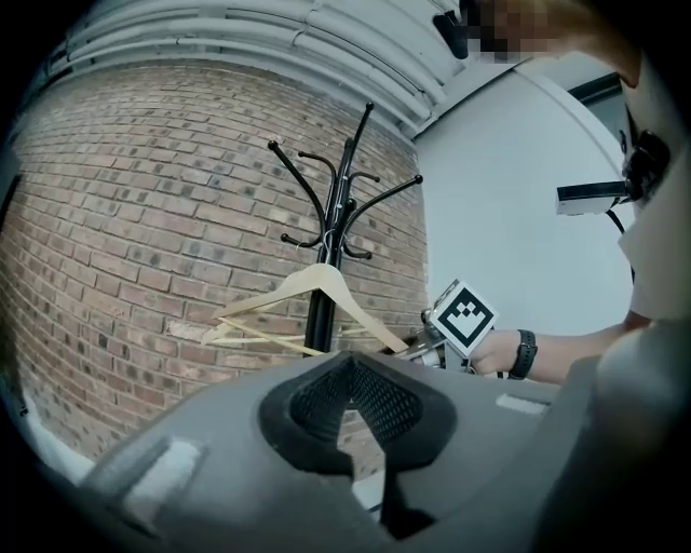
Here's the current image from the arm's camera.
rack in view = true
